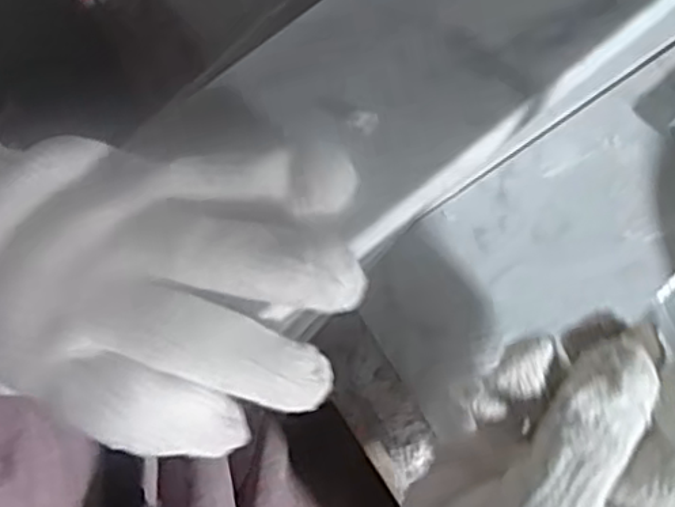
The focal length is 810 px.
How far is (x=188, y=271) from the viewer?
0.259 m

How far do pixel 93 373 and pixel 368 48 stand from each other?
0.494ft

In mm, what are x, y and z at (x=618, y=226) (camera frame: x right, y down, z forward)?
(123, -13, 349)

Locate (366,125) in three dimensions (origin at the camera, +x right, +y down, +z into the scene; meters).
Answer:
(0.011, -0.047, 0.287)

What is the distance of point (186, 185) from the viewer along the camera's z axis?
0.276 meters

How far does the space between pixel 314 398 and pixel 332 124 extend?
0.095m

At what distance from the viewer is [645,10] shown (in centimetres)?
27.2

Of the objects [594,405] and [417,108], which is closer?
[594,405]

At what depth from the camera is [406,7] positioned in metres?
0.308

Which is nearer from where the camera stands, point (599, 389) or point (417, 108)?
point (599, 389)

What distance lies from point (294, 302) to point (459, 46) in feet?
0.369

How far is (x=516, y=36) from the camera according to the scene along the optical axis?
285 mm

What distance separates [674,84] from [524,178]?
3.26 inches

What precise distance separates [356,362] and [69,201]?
147mm

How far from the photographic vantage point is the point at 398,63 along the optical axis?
0.968ft

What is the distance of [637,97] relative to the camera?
358 millimetres

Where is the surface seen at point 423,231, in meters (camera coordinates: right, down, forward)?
(0.038, -0.011, 0.354)

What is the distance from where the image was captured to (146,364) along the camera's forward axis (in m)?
0.254

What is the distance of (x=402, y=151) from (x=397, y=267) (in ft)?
0.285

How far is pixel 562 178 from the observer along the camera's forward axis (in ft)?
1.163
